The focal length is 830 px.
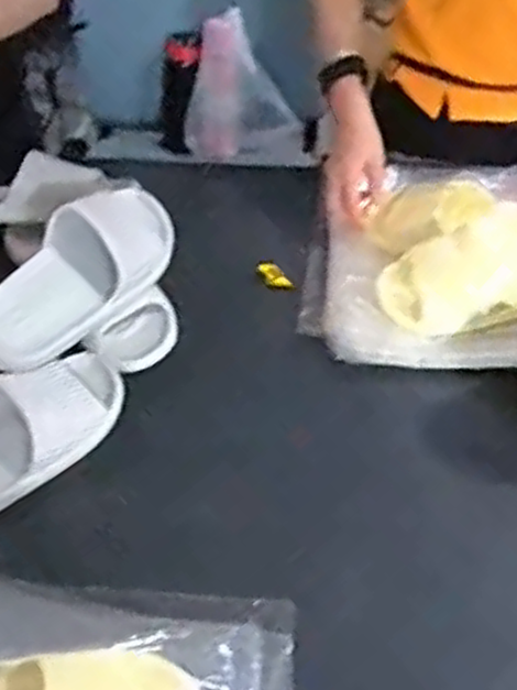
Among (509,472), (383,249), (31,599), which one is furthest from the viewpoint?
(383,249)

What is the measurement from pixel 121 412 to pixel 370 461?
0.890 ft

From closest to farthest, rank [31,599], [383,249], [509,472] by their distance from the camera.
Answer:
[31,599] → [509,472] → [383,249]

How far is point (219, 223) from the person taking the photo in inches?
40.70

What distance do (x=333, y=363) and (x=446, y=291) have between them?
0.472ft

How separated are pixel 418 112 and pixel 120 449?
1.783 ft

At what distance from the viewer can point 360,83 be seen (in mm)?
1027

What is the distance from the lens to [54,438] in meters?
0.836

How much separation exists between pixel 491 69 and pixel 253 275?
370 millimetres

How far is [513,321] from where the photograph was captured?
88.6 cm

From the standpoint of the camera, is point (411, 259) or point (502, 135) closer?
point (411, 259)

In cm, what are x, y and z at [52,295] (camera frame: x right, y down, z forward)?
(-21.4, -5.1, 87.0)

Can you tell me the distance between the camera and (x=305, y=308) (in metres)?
0.975

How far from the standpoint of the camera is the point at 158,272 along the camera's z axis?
3.129 feet

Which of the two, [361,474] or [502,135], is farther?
[502,135]

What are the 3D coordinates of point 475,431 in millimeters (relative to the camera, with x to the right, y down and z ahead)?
(232, 93, 879)

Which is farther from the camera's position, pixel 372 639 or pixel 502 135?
pixel 502 135

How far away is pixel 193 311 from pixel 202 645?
39.4cm

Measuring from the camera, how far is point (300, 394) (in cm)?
90.7

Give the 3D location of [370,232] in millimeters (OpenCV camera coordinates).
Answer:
(139, -138, 1043)

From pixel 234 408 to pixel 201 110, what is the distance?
85.7 centimetres

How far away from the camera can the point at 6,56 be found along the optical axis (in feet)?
4.230

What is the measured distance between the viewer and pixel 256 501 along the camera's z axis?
2.850 feet
